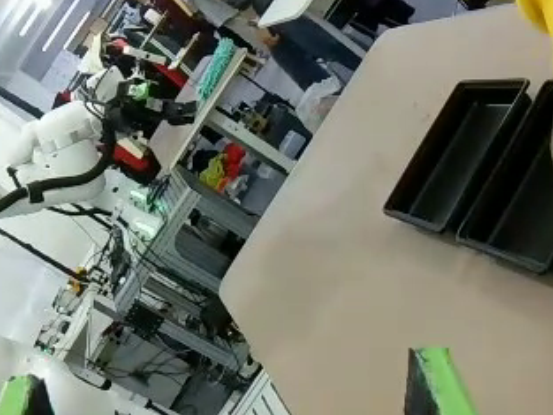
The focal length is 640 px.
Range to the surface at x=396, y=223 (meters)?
0.769
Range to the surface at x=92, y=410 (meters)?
0.897
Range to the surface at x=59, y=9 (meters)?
6.181
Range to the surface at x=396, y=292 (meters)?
0.689
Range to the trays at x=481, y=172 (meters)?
0.624
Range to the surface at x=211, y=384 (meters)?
3.167
